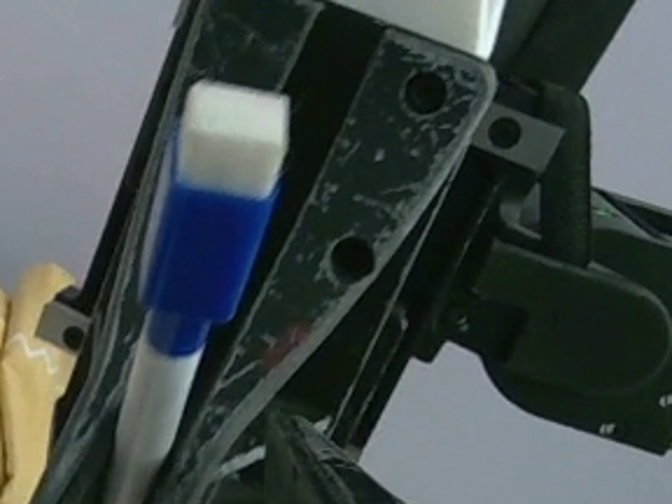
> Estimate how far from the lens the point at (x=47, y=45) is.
Close to 26.1 inches.
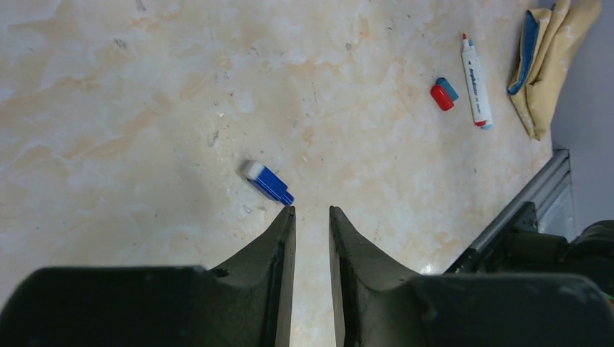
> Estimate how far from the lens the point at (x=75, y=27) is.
Close to 6.0 inches.
